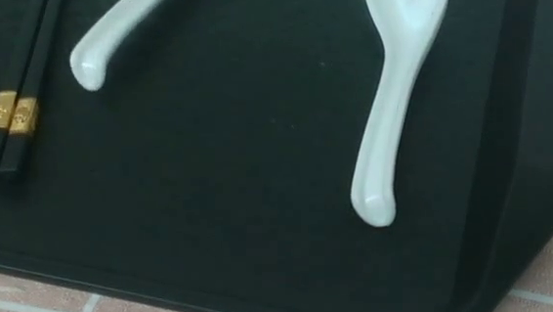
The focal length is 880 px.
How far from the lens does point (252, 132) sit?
1.086ft

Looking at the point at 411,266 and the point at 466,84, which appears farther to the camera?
the point at 466,84

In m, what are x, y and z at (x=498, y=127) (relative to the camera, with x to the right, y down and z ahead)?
(0.078, -0.010, 0.309)

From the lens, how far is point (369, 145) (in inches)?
12.02

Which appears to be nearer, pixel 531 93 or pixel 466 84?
pixel 531 93

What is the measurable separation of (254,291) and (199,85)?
0.10 m

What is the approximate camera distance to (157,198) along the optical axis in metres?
0.31

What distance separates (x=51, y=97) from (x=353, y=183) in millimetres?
127

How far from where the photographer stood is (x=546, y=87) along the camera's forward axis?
11.65 inches

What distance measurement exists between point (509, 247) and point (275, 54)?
136 mm

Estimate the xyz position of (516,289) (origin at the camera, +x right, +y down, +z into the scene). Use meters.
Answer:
(0.077, 0.043, 0.281)

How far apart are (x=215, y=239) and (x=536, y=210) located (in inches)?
4.10

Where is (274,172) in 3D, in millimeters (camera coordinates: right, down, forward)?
(-1, 6, 316)

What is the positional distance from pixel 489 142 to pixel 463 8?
0.305 feet

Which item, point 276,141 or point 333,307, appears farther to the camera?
point 276,141

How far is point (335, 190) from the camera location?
309 millimetres

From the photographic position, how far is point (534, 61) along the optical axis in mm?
307

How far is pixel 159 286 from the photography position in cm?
27.7

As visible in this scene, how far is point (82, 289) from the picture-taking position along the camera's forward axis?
11.05 inches

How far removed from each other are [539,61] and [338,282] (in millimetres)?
106

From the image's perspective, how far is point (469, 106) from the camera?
1.111ft
